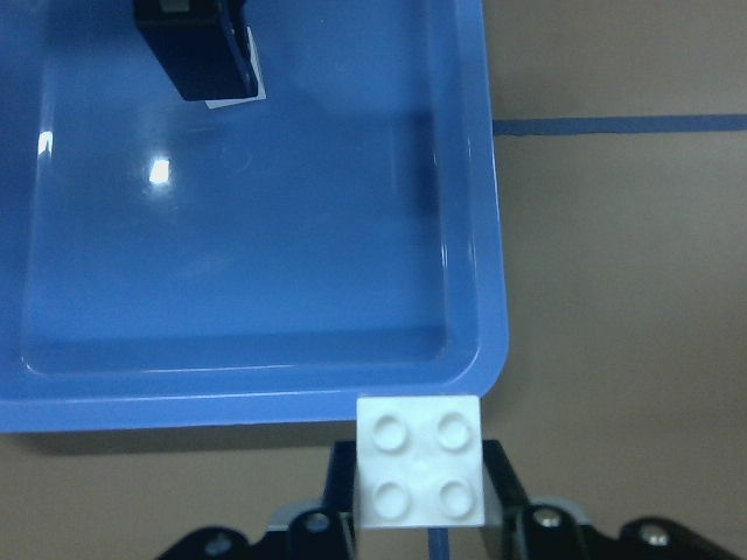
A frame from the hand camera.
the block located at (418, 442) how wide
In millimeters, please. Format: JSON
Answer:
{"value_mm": 32}
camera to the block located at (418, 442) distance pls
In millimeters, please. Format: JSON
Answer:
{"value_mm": 140}
